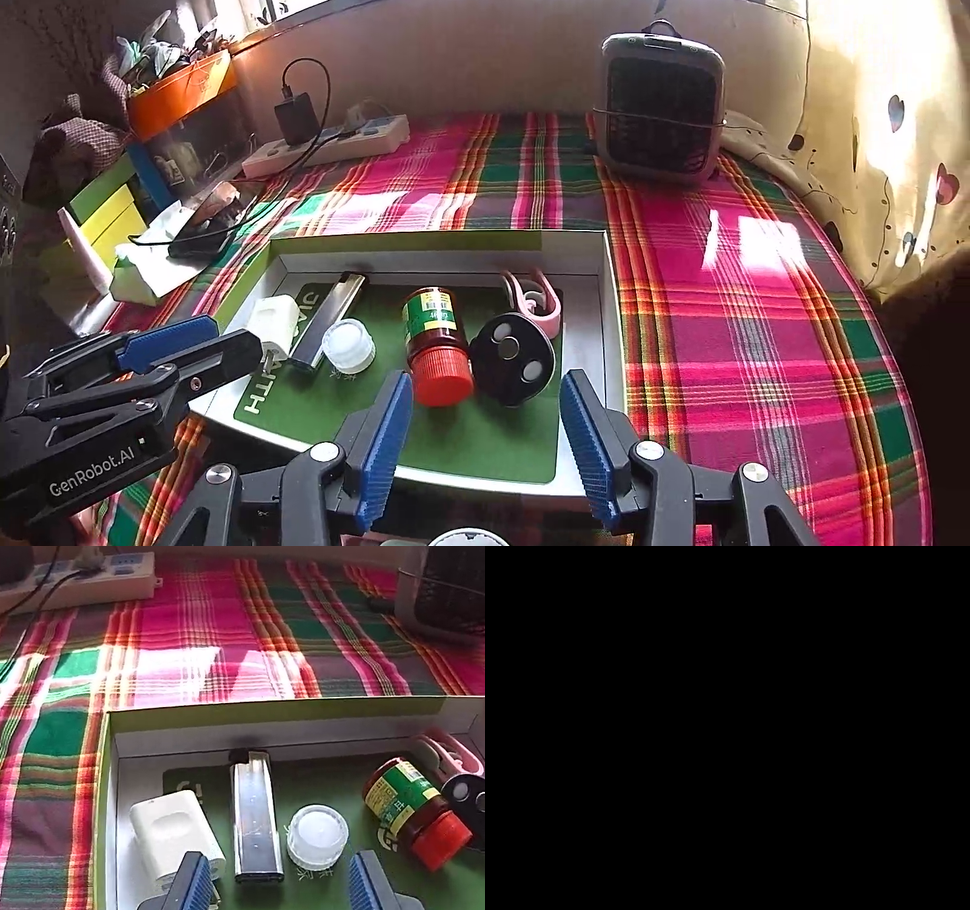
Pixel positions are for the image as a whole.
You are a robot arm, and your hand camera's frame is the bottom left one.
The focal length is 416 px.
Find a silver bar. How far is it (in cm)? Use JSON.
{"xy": [254, 820], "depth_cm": 19.7}
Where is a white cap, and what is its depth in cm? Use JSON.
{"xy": [316, 835], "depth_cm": 18.9}
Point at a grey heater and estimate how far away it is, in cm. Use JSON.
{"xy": [458, 585], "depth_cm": 34.2}
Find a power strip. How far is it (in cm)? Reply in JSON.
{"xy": [101, 587], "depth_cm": 35.0}
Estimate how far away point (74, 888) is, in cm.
17.1
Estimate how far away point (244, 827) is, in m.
0.194
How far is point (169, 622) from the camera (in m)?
0.344
